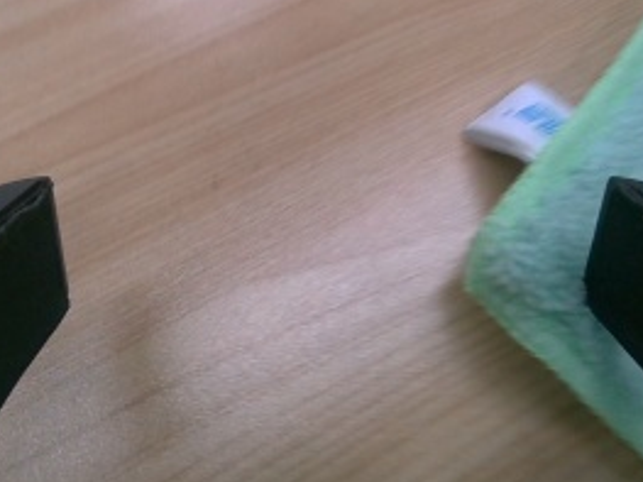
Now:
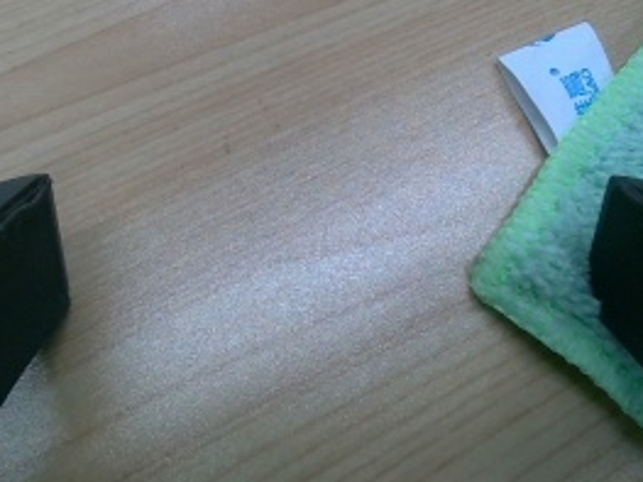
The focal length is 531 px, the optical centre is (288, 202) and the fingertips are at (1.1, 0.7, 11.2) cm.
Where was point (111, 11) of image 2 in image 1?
[119, 71]
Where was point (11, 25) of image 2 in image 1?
[37, 87]
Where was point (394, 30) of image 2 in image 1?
[358, 78]
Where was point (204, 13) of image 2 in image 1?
[197, 69]
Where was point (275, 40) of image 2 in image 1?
[256, 90]
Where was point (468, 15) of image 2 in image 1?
[421, 63]
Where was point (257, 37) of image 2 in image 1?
[242, 89]
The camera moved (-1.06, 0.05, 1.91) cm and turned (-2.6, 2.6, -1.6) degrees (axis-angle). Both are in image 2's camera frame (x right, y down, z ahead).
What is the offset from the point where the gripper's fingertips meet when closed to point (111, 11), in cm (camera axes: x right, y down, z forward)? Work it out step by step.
In image 1: (119, 71)
Lens distortion: small
Without the rotation = (119, 71) rotated by (2.6, -2.6, 1.6) degrees = (94, 38)
Shift in y = 38 - 11 = 27 px
Pixels from centre = 38 - 202 = -164 px
Depth = (focal length * move down - pixels from centre * move ahead) / shift = (531 * 0.05 - (-164) * 1.91) / 27 = (26.55 - (-313.24)) / 27 = 339.79 / 27 = 12.6 cm
Right of the camera = (x - centre x) * depth / focal length = (111 - 288) * 12.6 / 531 = -4.2 cm
Down from the camera = (y - centre y) * depth / focal length = (11 - 202) * 12.6 / 531 = -4.5 cm
From the fingertips = (right, down, depth) - fingertips = (-4.2, -4.5, 12.6) - (1.1, 0.7, 11.2) = (-5.3, -5.2, 1.4) cm
Is that point where the fingertips would close? no
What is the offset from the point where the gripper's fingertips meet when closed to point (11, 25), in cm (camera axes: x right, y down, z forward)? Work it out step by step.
In image 1: (37, 87)
Lens distortion: small
Without the rotation = (37, 87) rotated by (2.6, -2.6, 1.6) degrees = (8, 51)
Shift in y = 51 - 25 = 26 px
Pixels from centre = 51 - 202 = -151 px
Depth = (focal length * move down - pixels from centre * move ahead) / shift = (531 * 0.05 - (-151) * 1.91) / 26 = (26.55 - (-288.41)) / 26 = 314.96 / 26 = 12.1 cm
Right of the camera = (x - centre x) * depth / focal length = (11 - 288) * 12.1 / 531 = -6.3 cm
Down from the camera = (y - centre y) * depth / focal length = (25 - 202) * 12.1 / 531 = -4.0 cm
From the fingertips = (right, down, depth) - fingertips = (-6.3, -4.0, 12.1) - (1.1, 0.7, 11.2) = (-7.4, -4.7, 0.9) cm
Is that point where the fingertips would close? no
